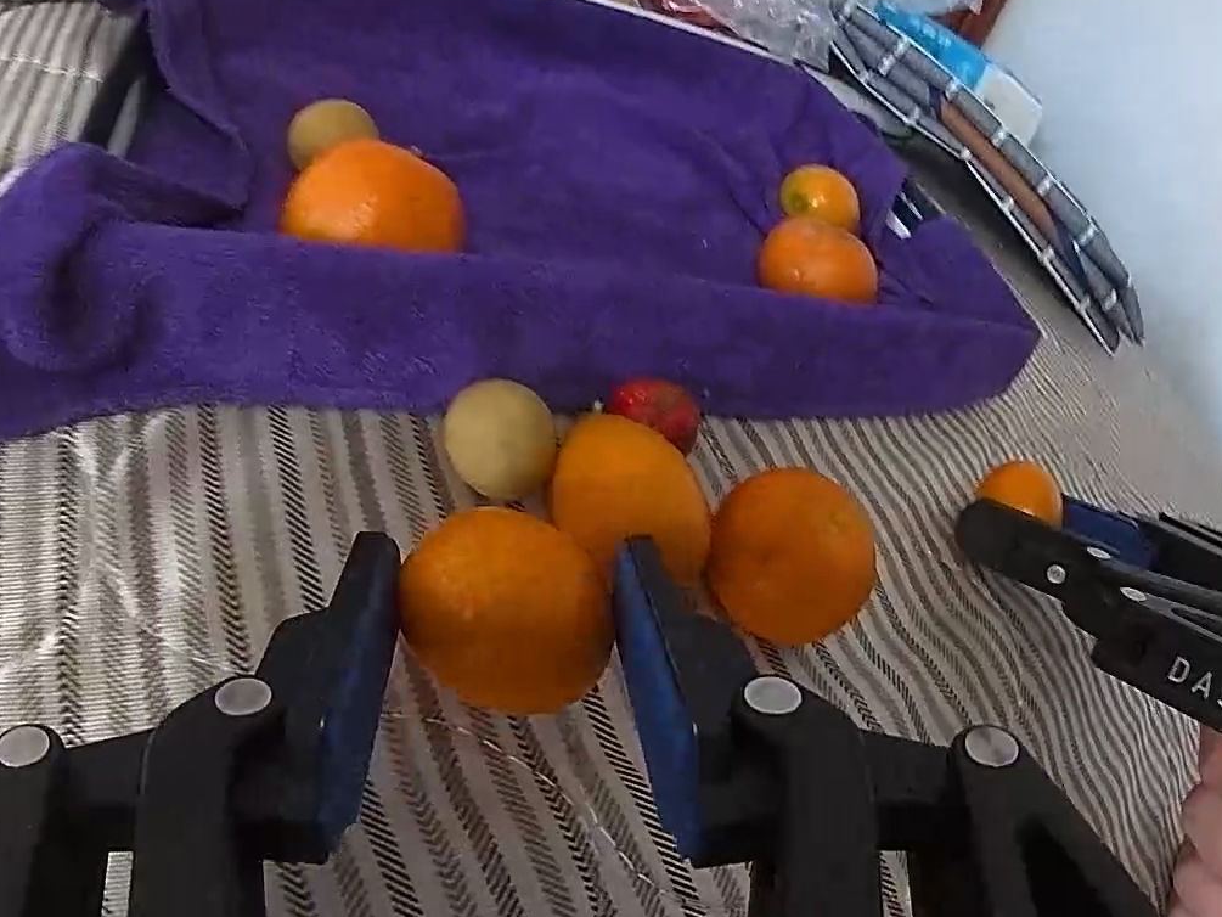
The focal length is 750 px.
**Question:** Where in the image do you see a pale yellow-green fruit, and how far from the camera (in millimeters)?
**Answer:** x=500, y=437, 149 millimetres

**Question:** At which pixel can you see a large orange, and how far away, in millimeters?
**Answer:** x=503, y=608, 105 millimetres

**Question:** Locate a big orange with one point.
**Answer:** x=371, y=196

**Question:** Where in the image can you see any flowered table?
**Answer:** No flowered table in view.

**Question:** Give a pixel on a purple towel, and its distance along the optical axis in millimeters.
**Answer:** x=517, y=103, 281 millimetres

